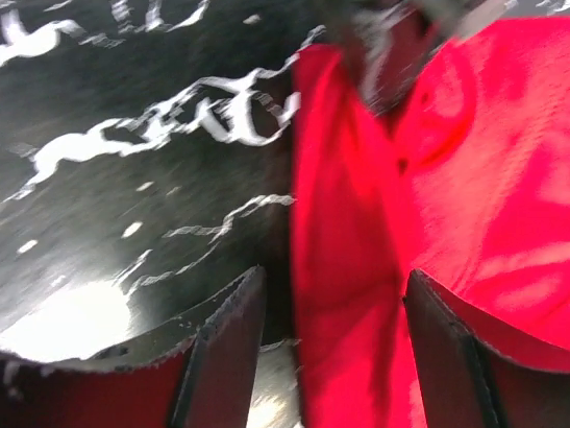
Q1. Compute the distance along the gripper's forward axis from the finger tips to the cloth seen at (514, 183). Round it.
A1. Roughly 0.06 m ahead of the tips.

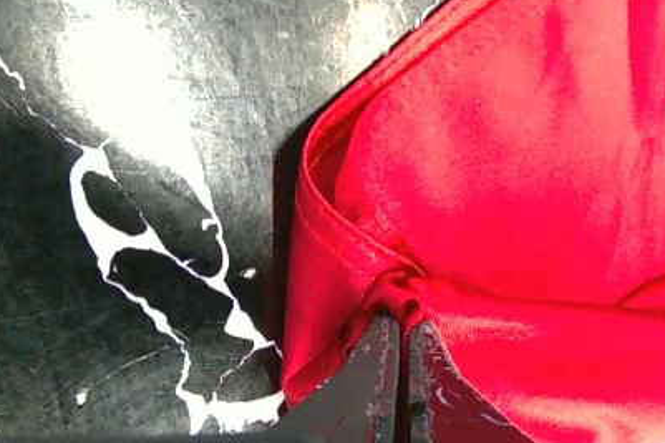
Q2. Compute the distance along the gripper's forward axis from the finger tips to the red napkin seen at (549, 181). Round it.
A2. Roughly 0.05 m ahead of the tips.

